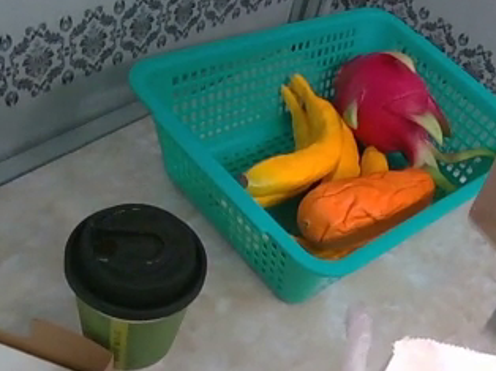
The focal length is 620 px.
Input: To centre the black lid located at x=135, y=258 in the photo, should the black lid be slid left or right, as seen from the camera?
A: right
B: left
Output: A
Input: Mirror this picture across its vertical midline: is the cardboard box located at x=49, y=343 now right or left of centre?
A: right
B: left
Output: A
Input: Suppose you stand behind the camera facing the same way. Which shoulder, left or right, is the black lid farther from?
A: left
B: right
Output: B
